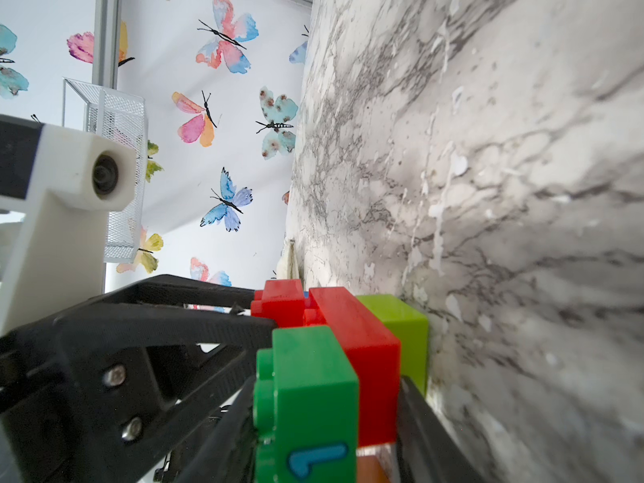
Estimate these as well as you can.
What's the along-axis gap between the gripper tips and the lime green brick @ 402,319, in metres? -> Looking down the gripper's axis, the fingertips are behind the lime green brick @ 402,319 by 0.016m.
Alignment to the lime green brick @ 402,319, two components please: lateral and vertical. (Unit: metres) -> The lateral and vertical move bringing the gripper in line with the lime green brick @ 402,319 is 0.029m right and 0.017m up.
